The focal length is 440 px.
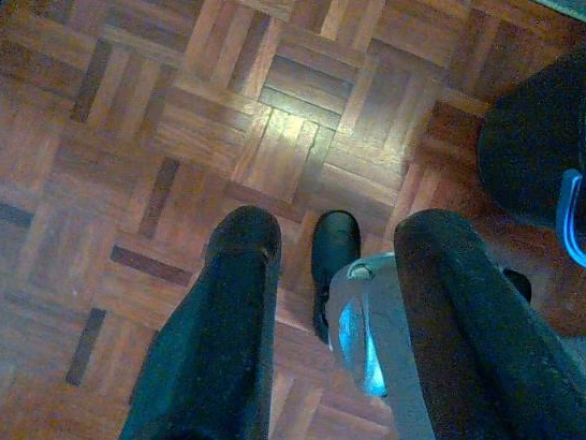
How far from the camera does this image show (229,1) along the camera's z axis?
0.614 metres

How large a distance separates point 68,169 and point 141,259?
167 mm

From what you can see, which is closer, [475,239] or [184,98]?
[475,239]

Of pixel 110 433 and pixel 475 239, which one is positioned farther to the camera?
pixel 110 433

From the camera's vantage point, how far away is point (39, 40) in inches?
24.43

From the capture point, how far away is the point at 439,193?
2.098 feet

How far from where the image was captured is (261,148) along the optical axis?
2.079 ft

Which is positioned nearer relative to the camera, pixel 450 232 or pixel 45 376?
pixel 450 232

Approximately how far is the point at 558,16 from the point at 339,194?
1.363 ft

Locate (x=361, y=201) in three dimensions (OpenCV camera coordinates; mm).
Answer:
(101, -28, 641)

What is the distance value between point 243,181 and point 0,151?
35.2 cm

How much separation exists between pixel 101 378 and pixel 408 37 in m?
0.676

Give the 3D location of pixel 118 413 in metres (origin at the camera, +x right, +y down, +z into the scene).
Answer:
(-0.260, 0.289, 0.666)

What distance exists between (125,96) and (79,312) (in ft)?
1.064

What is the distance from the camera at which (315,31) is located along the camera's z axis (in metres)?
0.618

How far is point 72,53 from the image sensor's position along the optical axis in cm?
62.2

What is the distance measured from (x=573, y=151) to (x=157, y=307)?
1.840 feet

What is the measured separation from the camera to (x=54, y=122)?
63.1 cm

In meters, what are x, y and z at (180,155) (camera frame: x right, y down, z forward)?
(-0.162, -0.095, 0.634)

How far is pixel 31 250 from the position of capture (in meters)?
0.647

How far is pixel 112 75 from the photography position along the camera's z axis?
2.049 feet
